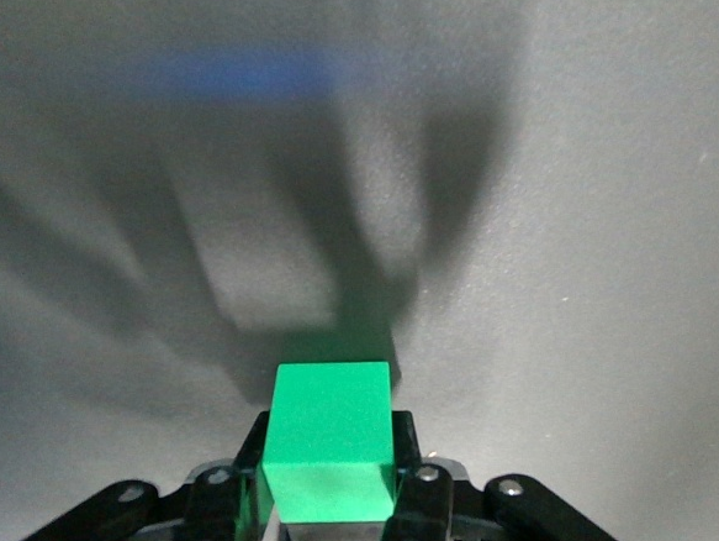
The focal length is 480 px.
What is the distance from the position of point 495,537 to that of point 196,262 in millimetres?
96

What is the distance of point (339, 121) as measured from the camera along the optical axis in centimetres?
10.1

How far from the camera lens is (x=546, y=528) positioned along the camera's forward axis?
93mm

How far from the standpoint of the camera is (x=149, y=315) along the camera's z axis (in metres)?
0.14

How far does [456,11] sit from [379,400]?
0.10 metres

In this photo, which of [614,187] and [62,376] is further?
[62,376]

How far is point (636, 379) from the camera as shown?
161 millimetres

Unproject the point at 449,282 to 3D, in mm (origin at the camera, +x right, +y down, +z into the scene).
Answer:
(25, 3, 130)

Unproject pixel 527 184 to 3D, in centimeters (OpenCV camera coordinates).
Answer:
(3.9, -2.0, 11.1)

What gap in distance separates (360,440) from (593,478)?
0.14m

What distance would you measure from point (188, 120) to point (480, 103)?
0.199 feet

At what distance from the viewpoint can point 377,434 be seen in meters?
0.13

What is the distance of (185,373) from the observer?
0.15 m

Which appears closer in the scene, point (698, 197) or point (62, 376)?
point (698, 197)

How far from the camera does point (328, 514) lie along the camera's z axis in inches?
5.35

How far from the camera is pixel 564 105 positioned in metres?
0.10

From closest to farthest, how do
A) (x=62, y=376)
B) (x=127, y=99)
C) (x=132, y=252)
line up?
(x=127, y=99) < (x=132, y=252) < (x=62, y=376)

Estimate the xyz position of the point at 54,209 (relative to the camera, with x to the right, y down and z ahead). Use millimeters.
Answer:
(-71, -14, 113)

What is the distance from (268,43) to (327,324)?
7.6cm

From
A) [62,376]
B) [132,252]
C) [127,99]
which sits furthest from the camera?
[62,376]

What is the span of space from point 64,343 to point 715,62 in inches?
7.00

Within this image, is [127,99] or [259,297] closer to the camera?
[127,99]

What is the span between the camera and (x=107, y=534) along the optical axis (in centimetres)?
9.8
